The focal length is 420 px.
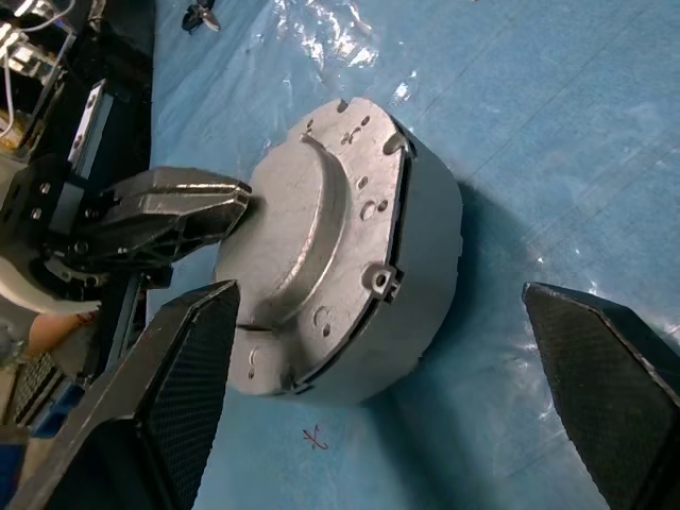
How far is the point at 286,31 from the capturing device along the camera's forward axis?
26.4 centimetres

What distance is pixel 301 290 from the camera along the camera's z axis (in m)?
0.106

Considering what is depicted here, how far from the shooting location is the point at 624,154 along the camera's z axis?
10.1 centimetres

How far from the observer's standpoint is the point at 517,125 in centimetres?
12.4

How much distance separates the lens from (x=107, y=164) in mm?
165

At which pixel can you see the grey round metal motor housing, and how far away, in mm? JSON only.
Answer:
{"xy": [420, 276], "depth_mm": 99}

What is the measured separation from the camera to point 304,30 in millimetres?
247

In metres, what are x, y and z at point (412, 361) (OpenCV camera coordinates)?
(0.020, 0.027, 0.110)

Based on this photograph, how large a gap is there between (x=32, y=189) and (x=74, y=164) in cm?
1.8

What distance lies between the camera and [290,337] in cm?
10.7

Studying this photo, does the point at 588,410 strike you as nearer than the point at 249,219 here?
Yes

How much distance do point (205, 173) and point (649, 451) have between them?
120mm

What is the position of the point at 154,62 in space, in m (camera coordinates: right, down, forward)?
(-0.223, -0.242, 0.514)

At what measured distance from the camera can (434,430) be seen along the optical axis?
0.360 ft

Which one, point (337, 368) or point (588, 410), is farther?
point (337, 368)

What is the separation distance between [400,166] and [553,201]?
1.71 inches

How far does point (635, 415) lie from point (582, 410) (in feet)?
0.045

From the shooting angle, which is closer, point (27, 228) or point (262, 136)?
point (27, 228)
